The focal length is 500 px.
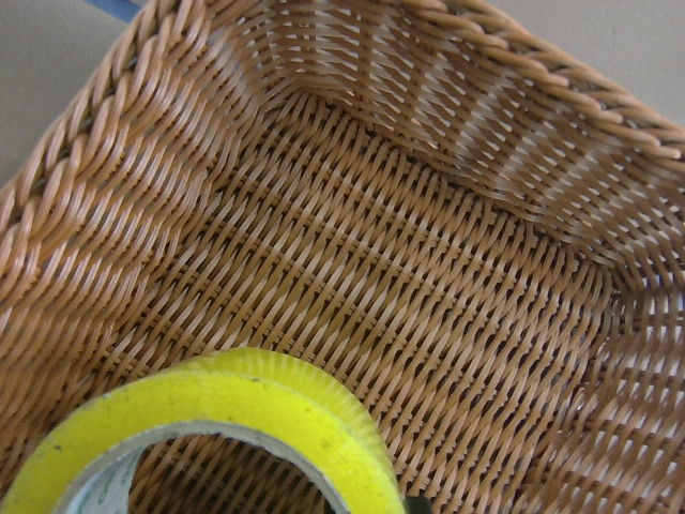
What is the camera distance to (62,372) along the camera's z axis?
0.589 ft

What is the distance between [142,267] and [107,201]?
39 millimetres

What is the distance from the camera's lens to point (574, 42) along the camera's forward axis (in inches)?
9.56

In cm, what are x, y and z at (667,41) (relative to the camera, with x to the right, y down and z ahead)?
(16.3, -11.0, 24.8)

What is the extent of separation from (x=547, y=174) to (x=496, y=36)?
5.7cm

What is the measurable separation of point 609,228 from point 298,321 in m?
0.130

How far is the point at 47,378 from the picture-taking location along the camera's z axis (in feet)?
0.573

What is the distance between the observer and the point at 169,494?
0.193m

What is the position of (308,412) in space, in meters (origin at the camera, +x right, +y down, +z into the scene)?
(-0.009, 0.041, 0.133)

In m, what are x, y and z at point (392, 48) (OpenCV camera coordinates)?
(0.018, -0.077, 0.181)

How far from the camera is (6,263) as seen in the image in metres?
0.142

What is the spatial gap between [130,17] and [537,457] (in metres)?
0.254

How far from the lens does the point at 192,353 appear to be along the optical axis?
19.9cm

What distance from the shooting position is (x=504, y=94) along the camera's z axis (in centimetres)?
17.6

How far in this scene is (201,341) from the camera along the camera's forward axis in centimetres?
19.9

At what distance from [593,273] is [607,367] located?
4.0cm

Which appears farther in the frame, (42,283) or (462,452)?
(462,452)

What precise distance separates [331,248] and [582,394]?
12.1 centimetres

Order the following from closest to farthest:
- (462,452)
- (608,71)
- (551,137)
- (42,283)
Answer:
1. (42,283)
2. (551,137)
3. (462,452)
4. (608,71)

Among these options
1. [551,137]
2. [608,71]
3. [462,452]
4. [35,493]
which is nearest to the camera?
[35,493]

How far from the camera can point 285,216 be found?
0.210 m

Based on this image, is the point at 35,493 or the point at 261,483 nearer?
the point at 35,493
